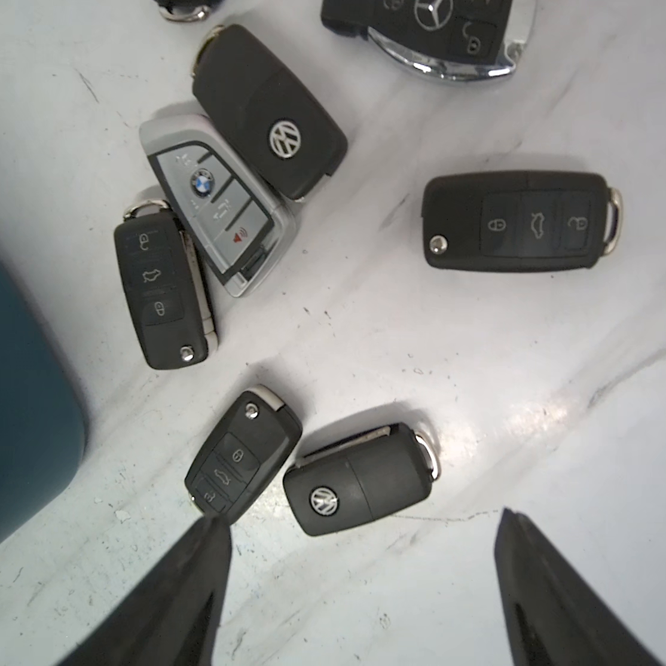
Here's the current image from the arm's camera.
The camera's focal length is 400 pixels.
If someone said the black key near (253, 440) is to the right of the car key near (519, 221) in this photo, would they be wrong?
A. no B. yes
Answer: B
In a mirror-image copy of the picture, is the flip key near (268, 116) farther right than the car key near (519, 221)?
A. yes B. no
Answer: A
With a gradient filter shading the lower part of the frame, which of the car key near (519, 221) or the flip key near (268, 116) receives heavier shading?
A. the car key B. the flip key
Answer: A
